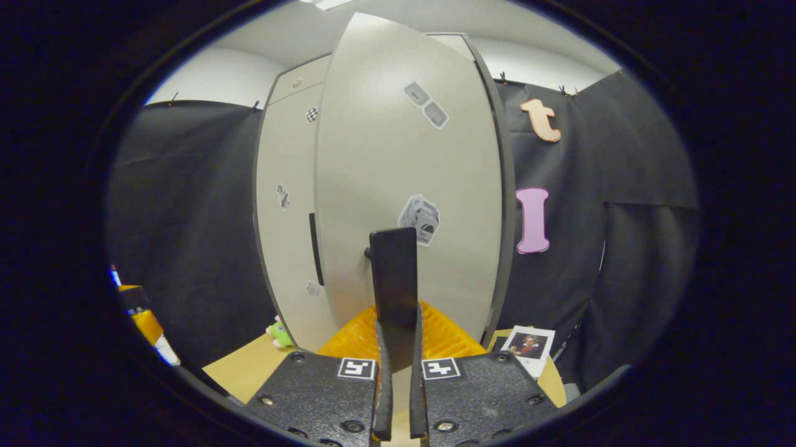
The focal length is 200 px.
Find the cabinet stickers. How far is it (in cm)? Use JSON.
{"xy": [421, 219], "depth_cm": 14.9}
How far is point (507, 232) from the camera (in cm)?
13.7
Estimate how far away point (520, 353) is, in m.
0.197
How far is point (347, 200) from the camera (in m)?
0.155
